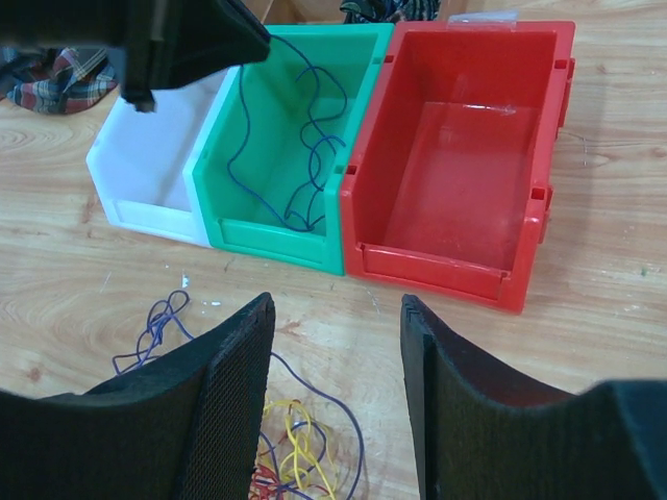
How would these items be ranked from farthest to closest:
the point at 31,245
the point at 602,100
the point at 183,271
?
the point at 31,245, the point at 183,271, the point at 602,100

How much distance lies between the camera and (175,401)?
0.223 ft

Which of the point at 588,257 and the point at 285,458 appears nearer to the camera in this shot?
the point at 588,257

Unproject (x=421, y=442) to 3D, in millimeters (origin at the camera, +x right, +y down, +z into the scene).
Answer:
(20, 44, 101)

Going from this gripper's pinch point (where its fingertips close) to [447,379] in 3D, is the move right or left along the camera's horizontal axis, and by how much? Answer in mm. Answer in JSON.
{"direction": "right", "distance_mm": 18}

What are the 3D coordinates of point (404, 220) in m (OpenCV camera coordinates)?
(0.056, -0.023, 0.345)

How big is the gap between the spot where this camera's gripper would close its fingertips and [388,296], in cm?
18.8

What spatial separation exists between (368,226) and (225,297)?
0.147m

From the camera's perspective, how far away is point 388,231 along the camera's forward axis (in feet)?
1.135

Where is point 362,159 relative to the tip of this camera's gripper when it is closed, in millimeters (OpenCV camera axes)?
(17, -76, 137)

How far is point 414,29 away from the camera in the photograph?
0.310 m

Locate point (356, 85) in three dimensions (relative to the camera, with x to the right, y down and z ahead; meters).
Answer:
(0.021, -0.143, 0.389)

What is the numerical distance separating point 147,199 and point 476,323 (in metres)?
0.327

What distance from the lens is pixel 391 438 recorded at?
29.7 cm

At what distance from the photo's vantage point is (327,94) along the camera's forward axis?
1.355ft

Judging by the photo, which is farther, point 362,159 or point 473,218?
point 473,218

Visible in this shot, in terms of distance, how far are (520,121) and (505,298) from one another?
15.6 cm

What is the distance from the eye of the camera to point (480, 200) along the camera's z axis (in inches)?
12.98

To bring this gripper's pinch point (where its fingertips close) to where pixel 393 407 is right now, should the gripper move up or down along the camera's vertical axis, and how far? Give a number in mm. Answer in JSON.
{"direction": "down", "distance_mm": 89}

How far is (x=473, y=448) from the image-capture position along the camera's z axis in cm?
5.8

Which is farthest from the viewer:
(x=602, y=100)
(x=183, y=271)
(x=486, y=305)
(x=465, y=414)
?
(x=183, y=271)

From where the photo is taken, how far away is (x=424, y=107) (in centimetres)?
37.4

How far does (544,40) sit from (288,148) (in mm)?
227

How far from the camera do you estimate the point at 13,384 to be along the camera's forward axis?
438 millimetres

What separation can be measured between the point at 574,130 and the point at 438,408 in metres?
0.316

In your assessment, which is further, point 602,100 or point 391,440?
point 602,100

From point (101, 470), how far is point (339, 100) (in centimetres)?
39.6
